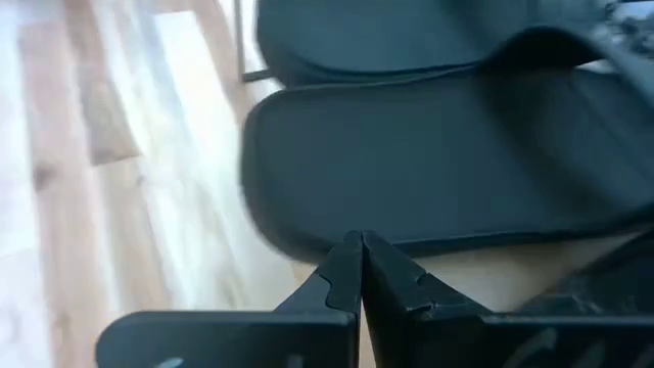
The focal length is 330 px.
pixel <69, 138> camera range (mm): 303
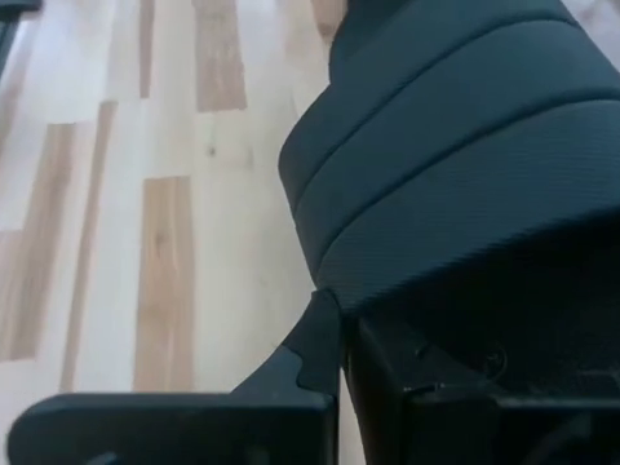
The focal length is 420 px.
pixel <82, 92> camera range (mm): 401
